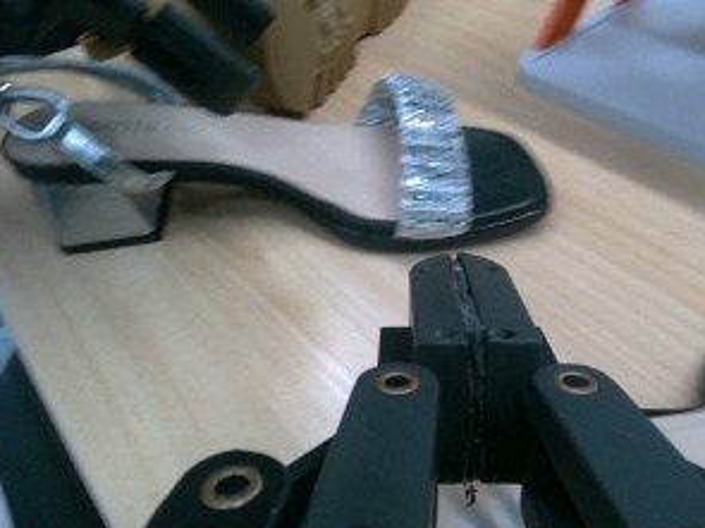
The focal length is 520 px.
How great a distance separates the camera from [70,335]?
0.228 metres

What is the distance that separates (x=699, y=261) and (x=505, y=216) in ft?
0.294

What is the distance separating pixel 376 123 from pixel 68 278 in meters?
0.169

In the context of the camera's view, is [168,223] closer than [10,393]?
No

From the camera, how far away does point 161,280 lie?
245 mm

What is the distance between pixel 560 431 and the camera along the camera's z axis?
0.060 metres

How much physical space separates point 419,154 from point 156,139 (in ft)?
0.381

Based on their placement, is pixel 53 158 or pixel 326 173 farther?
pixel 326 173

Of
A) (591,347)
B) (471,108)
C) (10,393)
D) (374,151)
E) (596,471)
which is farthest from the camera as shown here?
(471,108)

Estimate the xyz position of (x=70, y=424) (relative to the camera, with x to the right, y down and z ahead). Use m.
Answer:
(-0.101, 0.058, 0.200)

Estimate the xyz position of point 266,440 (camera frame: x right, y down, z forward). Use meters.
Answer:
(-0.029, 0.062, 0.186)

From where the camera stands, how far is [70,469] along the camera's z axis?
0.635ft

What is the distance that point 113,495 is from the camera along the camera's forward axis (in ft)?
0.590

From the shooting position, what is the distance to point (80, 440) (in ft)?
0.640

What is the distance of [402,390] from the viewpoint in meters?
0.069

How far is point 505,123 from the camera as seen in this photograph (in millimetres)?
305

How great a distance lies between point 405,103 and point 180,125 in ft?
0.344

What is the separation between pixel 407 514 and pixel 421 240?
0.188m

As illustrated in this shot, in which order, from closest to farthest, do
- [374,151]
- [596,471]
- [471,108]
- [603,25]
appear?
1. [596,471]
2. [374,151]
3. [471,108]
4. [603,25]

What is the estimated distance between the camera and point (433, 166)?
0.732ft

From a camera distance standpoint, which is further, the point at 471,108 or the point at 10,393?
the point at 471,108

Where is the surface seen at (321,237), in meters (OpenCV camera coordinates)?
(-0.014, -0.013, 0.252)

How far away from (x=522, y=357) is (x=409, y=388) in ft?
0.059
